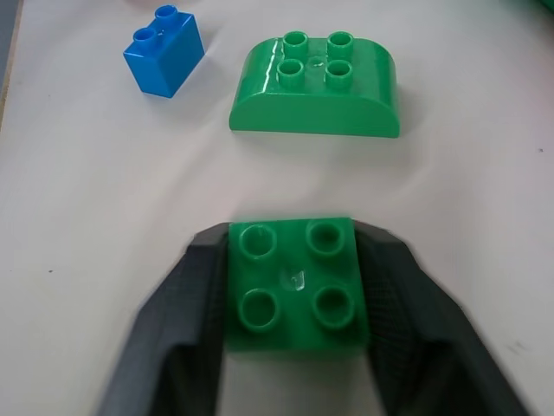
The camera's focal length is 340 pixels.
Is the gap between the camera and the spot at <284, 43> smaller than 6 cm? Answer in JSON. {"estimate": false}
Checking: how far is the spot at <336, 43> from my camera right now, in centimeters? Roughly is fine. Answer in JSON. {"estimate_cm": 12}
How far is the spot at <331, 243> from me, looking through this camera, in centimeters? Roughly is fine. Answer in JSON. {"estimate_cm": 8}
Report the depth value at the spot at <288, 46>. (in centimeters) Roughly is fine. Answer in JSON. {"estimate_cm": 12}
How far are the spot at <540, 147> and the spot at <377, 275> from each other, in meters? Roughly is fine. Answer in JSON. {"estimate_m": 0.09}
